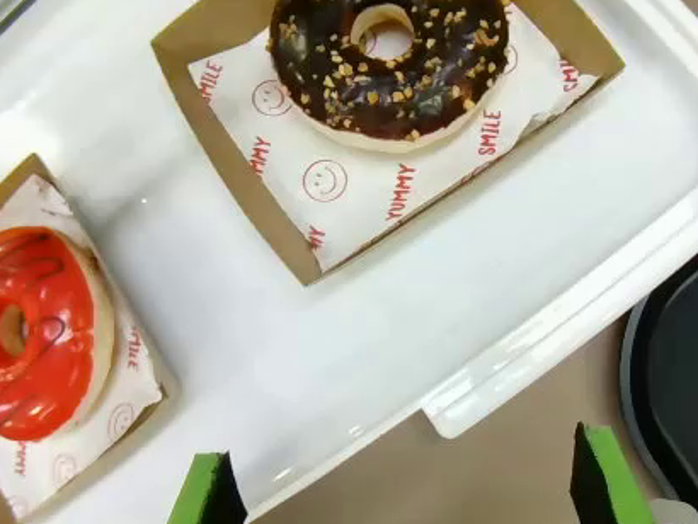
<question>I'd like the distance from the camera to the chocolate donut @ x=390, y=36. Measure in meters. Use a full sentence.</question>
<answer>In camera coordinates, the chocolate donut @ x=390, y=36 has a depth of 0.244 m.</answer>
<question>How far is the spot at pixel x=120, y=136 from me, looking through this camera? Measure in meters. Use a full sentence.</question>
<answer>The spot at pixel x=120, y=136 appears at a camera distance of 0.276 m.</answer>
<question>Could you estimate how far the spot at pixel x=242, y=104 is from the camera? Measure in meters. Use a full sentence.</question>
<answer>Along the camera's viewing axis, the spot at pixel x=242, y=104 is 0.261 m out.</answer>
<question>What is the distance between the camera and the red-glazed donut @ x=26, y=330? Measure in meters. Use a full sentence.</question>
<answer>The camera depth at the red-glazed donut @ x=26, y=330 is 0.247 m.</answer>
